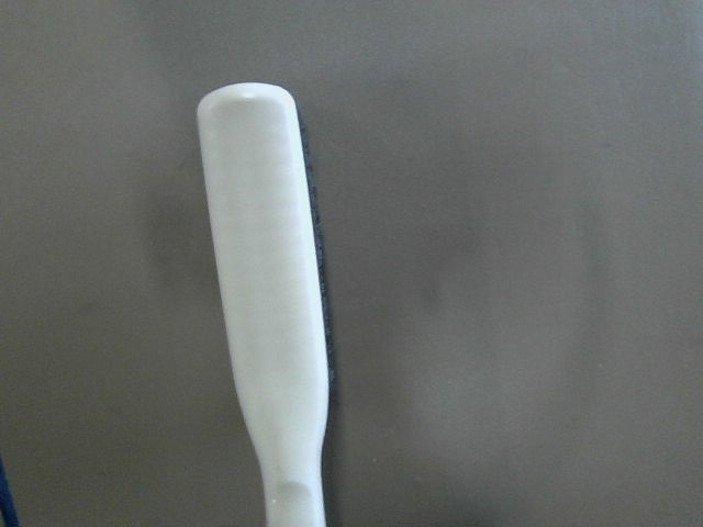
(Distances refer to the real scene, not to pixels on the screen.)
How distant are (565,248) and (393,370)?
10.6 centimetres

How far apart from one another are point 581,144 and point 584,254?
0.178ft

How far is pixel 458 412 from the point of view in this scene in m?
0.27

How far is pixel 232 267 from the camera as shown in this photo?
0.653 ft

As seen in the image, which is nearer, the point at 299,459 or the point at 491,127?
the point at 299,459

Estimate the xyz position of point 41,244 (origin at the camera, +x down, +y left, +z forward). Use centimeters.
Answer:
(-0.9, 15.9, 25.9)

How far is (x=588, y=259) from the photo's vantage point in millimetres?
256

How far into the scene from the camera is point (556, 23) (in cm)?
24.4

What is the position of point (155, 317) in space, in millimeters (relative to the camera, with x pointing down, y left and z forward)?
(29, 102, 262)

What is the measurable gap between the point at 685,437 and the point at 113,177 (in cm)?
32.3

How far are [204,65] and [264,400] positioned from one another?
0.16 meters

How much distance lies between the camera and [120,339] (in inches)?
10.39

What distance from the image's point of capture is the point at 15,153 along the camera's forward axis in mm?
254

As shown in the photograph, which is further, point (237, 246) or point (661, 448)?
point (661, 448)

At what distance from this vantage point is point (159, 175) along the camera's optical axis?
254mm

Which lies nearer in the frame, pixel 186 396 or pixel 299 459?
pixel 299 459

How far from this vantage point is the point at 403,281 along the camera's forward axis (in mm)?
258

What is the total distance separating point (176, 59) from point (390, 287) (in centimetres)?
15.4

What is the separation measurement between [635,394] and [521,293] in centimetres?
8.0

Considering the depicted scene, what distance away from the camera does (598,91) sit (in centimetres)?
24.7

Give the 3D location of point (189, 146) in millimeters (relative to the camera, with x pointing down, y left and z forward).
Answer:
(-57, 81, 253)
